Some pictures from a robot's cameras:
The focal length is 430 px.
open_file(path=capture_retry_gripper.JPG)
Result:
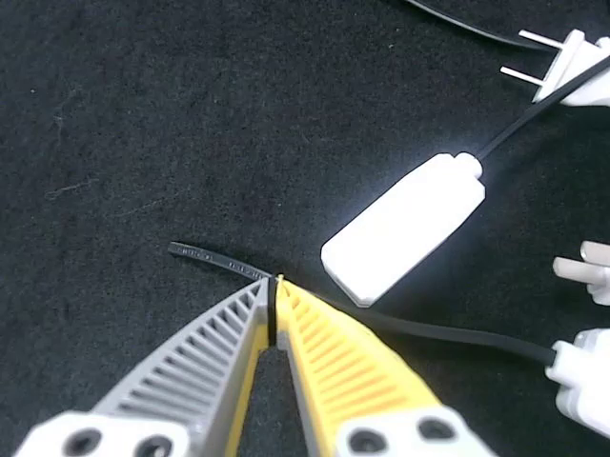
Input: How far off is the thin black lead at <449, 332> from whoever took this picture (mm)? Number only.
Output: 140
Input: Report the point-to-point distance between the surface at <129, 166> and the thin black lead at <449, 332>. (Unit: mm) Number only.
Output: 128
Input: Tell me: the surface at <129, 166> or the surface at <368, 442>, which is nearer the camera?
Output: surface at <368, 442>
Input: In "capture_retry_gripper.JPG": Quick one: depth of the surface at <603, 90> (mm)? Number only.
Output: 140
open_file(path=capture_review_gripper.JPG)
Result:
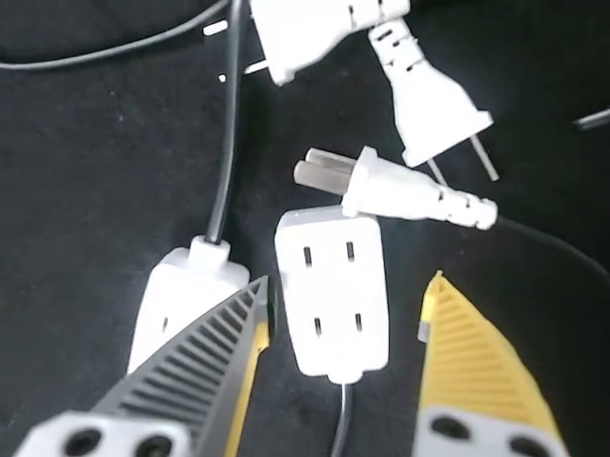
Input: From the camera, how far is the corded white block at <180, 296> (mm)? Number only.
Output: 129
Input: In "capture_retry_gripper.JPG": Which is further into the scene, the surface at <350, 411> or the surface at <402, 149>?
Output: surface at <402, 149>
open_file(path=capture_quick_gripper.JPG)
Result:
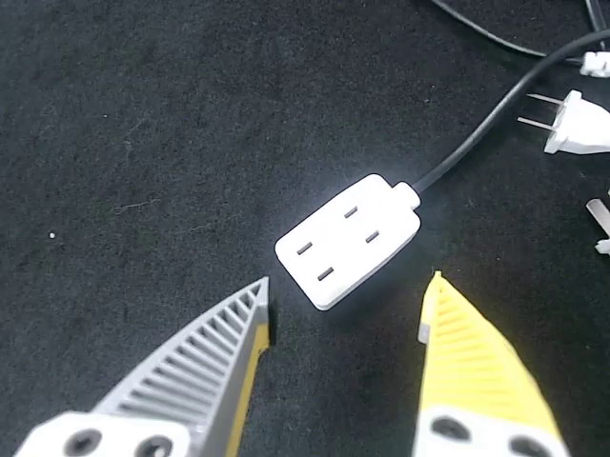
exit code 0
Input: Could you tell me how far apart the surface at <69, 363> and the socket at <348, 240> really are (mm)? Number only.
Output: 120
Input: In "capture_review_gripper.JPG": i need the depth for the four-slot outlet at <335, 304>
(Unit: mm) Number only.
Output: 125
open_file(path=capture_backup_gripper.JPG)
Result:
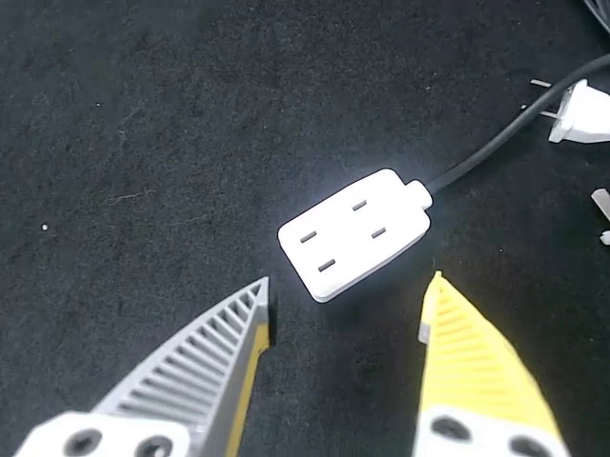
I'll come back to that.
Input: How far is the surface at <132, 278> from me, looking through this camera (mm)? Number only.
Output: 174
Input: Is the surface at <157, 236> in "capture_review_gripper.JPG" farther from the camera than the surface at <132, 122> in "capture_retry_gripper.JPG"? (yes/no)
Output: No
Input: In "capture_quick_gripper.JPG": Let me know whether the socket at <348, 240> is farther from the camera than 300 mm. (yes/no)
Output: No
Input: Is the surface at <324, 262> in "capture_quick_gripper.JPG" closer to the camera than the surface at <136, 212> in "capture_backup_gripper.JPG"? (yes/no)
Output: Yes
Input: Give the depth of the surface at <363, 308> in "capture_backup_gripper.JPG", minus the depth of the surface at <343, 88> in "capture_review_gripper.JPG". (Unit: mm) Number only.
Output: 39
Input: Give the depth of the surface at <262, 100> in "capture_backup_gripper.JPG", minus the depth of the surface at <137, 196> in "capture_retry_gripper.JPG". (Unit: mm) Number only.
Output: 26
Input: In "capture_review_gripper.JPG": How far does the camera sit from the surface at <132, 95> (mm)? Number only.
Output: 130
